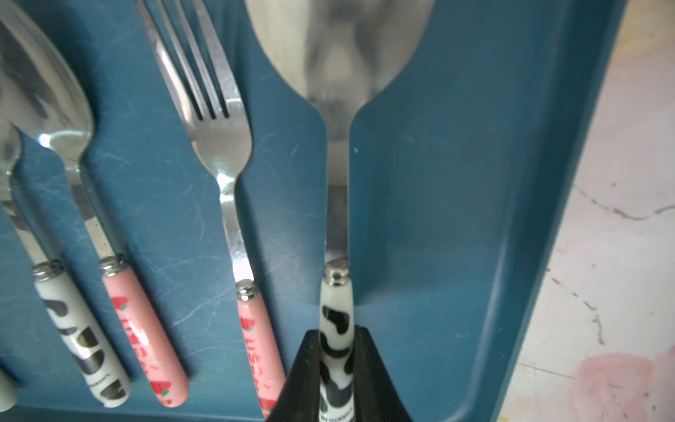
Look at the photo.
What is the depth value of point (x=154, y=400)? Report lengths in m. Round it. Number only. 0.15
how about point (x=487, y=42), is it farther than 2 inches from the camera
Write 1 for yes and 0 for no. 1
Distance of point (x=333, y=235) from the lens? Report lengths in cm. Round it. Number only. 7
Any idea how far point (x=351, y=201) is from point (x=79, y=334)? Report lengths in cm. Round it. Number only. 15
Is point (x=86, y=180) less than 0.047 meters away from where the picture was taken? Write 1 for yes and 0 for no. 0
